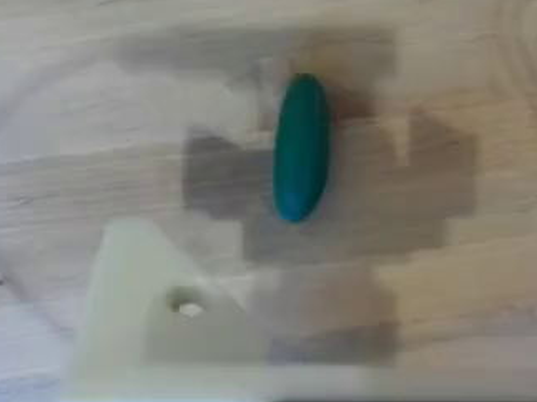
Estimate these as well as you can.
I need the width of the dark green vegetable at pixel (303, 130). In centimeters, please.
3.1

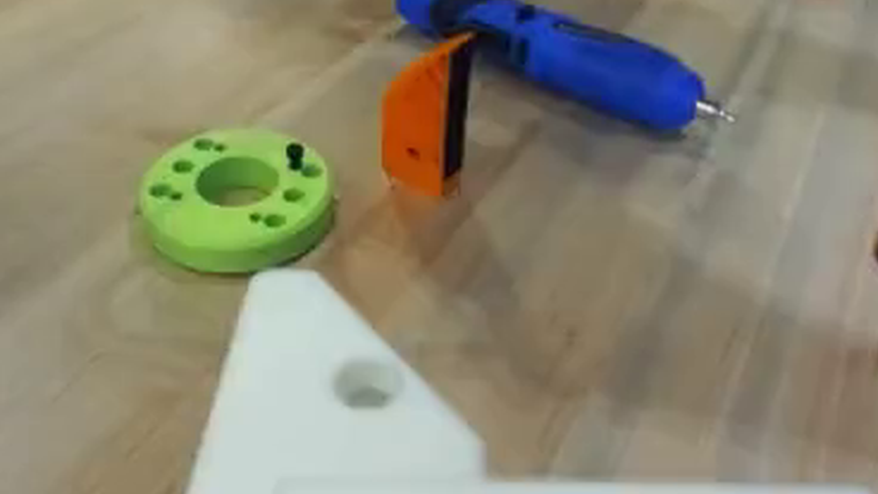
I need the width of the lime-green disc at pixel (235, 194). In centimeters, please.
8.8

